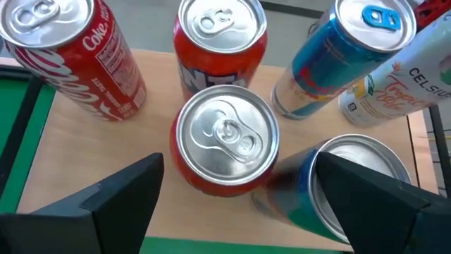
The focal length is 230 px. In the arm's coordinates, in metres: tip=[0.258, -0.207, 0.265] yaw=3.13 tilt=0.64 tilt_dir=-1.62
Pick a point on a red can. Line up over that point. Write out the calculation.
Red can: at (225, 137)
Where the gripper would land: (245, 167)
Offset right in the picture ≈ -0.010 m
Offset up in the picture ≈ 0.015 m
Picture right, in the arm's axes = (cos(yaw), sin(yaw)) = (cos(3.13), sin(3.13)) = (-1.000, 0.012)
Picture up, in the arm's axes = (-sin(yaw), cos(yaw)) = (-0.012, -1.000)
Move = offset right × picture right + offset up × picture up = -0.010 × (-1.000, 0.012) + 0.015 × (-0.012, -1.000) = (0.010, -0.015) m
Goal = tip + move = (0.258, -0.207) + (0.010, -0.015) = (0.268, -0.222) m
Distance to move = √(0.010² + (-0.015)²) = 0.018 m
Lined up before the move (within 0.02 m)? 0.018 < 0.02, so yes
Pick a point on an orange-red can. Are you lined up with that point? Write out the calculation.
Orange-red can: at (220, 35)
Where the gripper would land: (245, 167)
Offset right in the picture ≈ -0.014 m
Offset up in the picture ≈ 0.078 m
Picture right, in the arm's axes = (cos(yaw), sin(yaw)) = (cos(3.13), sin(3.13)) = (-1.000, 0.012)
Picture up, in the arm's axes = (-sin(yaw), cos(yaw)) = (-0.012, -1.000)
Move = offset right × picture right + offset up × picture up = -0.014 × (-1.000, 0.012) + 0.078 × (-0.012, -1.000) = (0.013, -0.078) m
Goal = tip + move = (0.258, -0.207) + (0.013, -0.078) = (0.271, -0.285) m
Distance to move = √(0.013² + (-0.078)²) = 0.079 m
Lined up (within 0.02 m)? 0.079 ≥ 0.02, so no
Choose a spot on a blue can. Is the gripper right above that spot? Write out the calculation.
Blue can: at (304, 185)
Where the gripper would land: (245, 167)
Offset right in the picture ≈ 0.027 m
Offset up in the picture ≈ -0.010 m
Picture right, in the arm's axes = (cos(yaw), sin(yaw)) = (cos(3.13), sin(3.13)) = (-1.000, 0.012)
Picture up, in the arm's axes = (-sin(yaw), cos(yaw)) = (-0.012, -1.000)
Move = offset right × picture right + offset up × picture up = 0.027 × (-1.000, 0.012) + (-0.010) × (-0.012, -1.000) = (-0.027, 0.010) m
Goal = tip + move = (0.258, -0.207) + (-0.027, 0.010) = (0.231, -0.197) m
Distance to move = √((-0.027)² + 0.010²) = 0.029 m
Lined up (within 0.02 m)? 0.029 ≥ 0.02, so no
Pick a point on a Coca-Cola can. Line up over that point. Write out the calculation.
Coca-Cola can: at (78, 56)
Where the gripper would land: (245, 167)
Offset right in the picture ≈ -0.097 m
Offset up in the picture ≈ 0.063 m
Picture right, in the arm's axes = (cos(yaw), sin(yaw)) = (cos(3.13), sin(3.13)) = (-1.000, 0.012)
Picture up, in the arm's axes = (-sin(yaw), cos(yaw)) = (-0.012, -1.000)
Move = offset right × picture right + offset up × picture up = -0.097 × (-1.000, 0.012) + 0.063 × (-0.012, -1.000) = (0.096, -0.064) m
Goal = tip + move = (0.258, -0.207) + (0.096, -0.064) = (0.354, -0.271) m
Distance to move = √(0.096² + (-0.064)²) = 0.115 m
Lined up before the move (within 0.02 m)? 0.115 ≥ 0.02, so no
